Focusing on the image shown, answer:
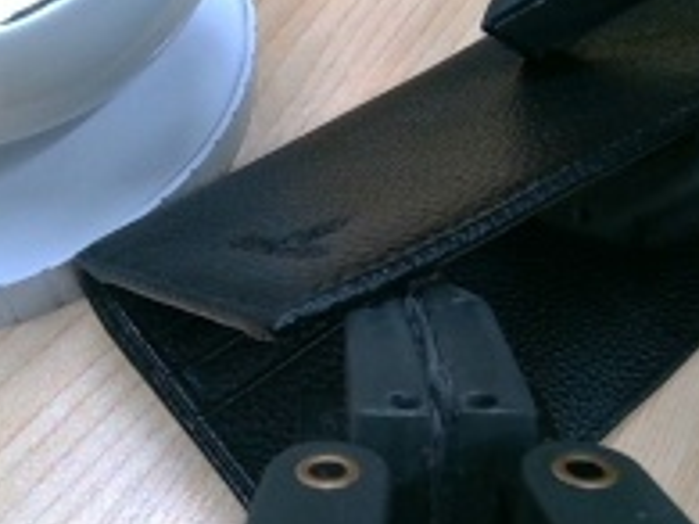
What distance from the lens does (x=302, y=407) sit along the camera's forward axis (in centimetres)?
15.2

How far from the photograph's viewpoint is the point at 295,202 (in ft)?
0.468

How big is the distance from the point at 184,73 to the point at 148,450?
0.094 metres

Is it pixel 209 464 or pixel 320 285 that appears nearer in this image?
pixel 320 285

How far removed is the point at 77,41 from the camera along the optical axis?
0.437ft

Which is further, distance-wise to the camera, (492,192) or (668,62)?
(668,62)

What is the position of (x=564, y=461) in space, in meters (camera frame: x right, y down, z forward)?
(0.020, 0.019, 0.072)

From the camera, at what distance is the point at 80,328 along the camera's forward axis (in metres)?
0.170

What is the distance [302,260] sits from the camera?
4.25 inches

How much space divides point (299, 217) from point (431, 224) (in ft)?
0.117

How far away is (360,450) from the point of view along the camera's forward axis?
7.3 centimetres

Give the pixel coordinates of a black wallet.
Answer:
(503, 156)

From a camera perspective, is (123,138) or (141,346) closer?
(141,346)

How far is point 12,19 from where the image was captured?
0.123 metres

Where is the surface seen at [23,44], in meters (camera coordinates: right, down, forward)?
(-0.053, -0.035, 0.126)

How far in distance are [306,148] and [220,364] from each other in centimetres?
5.2

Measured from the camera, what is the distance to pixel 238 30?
207 mm

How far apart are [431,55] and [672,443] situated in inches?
4.93
